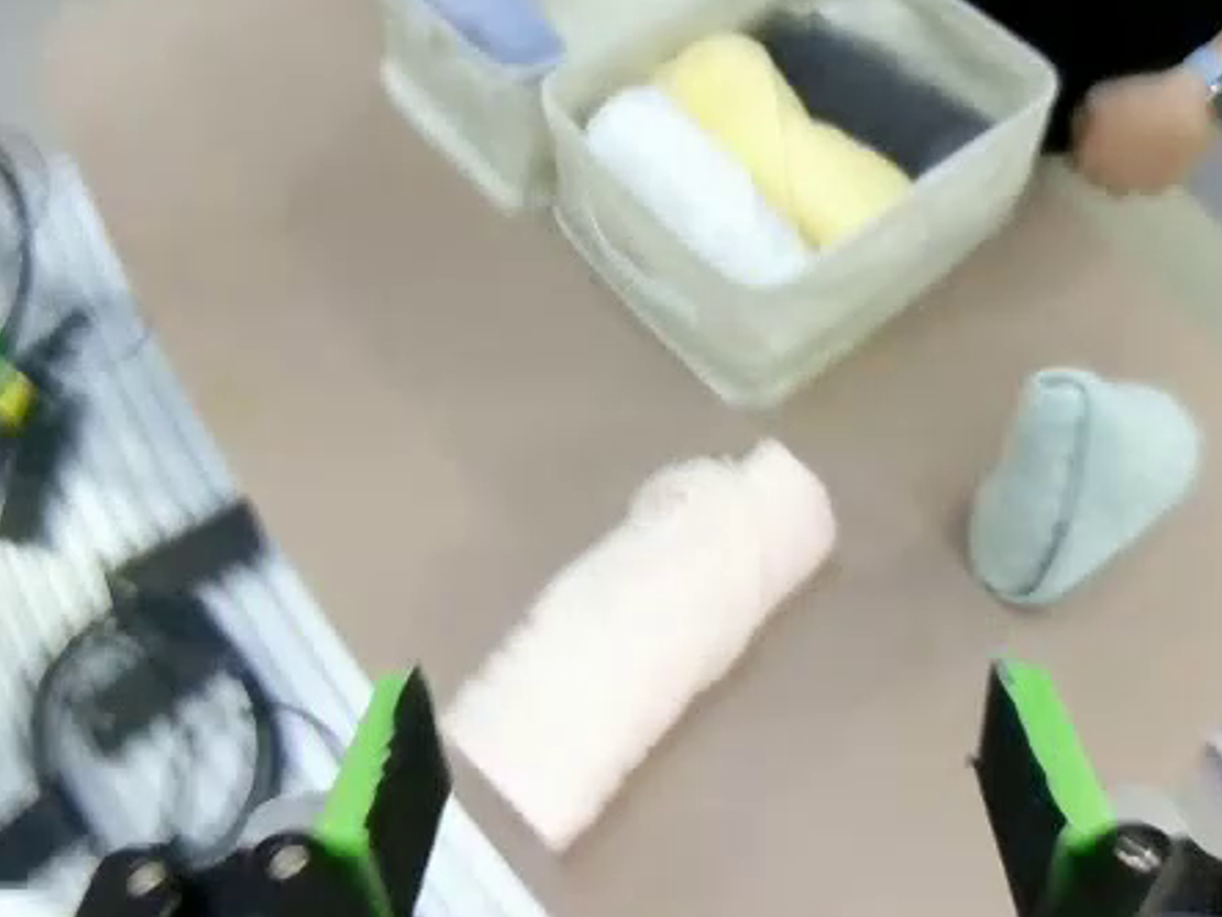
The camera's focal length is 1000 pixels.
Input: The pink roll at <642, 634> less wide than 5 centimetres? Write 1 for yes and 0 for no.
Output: 0
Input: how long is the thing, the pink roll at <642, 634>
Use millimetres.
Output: Around 242 millimetres, longest side.
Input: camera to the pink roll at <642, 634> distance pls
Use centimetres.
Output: 50 centimetres or so.
